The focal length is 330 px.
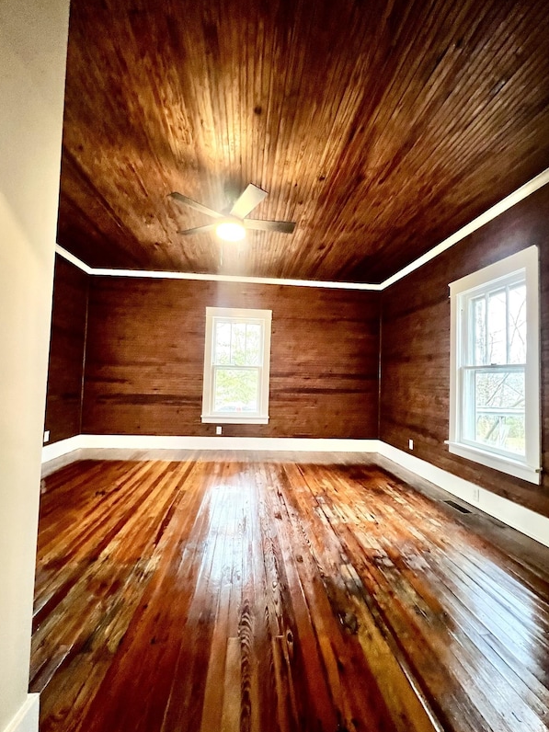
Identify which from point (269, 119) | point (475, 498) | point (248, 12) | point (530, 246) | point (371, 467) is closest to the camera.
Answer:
point (248, 12)

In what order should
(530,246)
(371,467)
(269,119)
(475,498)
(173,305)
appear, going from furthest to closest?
1. (173,305)
2. (371,467)
3. (475,498)
4. (530,246)
5. (269,119)

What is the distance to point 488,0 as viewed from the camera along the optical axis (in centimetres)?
146

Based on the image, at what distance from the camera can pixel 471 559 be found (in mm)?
2275

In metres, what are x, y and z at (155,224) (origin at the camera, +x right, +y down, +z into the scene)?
(-1.34, -1.59, 3.75)

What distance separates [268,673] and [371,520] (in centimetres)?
174

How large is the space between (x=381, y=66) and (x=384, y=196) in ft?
4.30

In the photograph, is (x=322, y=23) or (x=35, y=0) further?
(x=322, y=23)

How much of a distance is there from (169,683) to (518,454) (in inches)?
116

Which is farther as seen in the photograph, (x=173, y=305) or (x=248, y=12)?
(x=173, y=305)

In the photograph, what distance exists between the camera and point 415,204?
10.2 ft

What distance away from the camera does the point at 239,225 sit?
315 centimetres

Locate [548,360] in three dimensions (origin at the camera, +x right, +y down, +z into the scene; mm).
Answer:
(2084, -38, 2550)

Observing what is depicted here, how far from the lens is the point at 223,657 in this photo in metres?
1.40

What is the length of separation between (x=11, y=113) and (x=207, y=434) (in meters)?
4.95

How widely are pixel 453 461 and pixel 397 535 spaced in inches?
58.0

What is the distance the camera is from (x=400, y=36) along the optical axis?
1603mm

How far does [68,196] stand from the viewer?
3140 mm

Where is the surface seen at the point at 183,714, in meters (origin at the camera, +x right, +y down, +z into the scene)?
(-0.32, 1.21, 1.16)

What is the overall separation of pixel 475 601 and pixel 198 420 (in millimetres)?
4339

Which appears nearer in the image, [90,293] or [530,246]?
[530,246]

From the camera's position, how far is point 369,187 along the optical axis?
2857 mm

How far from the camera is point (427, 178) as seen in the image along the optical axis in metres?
2.71
